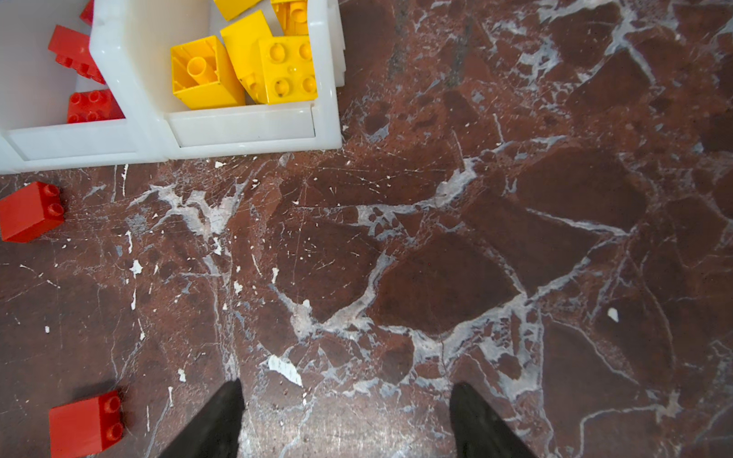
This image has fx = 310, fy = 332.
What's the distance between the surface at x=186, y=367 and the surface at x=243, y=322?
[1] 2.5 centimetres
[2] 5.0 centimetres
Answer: 2
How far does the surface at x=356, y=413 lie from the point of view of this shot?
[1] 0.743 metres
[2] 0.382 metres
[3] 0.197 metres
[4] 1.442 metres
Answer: 3
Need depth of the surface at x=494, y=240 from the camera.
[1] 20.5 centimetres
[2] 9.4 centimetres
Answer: 1
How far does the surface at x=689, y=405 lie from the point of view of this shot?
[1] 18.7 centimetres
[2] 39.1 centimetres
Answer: 1
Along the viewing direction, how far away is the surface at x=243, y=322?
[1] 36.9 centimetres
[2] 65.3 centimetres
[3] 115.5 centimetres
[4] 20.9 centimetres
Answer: 4
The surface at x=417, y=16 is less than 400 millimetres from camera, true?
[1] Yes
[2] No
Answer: 1
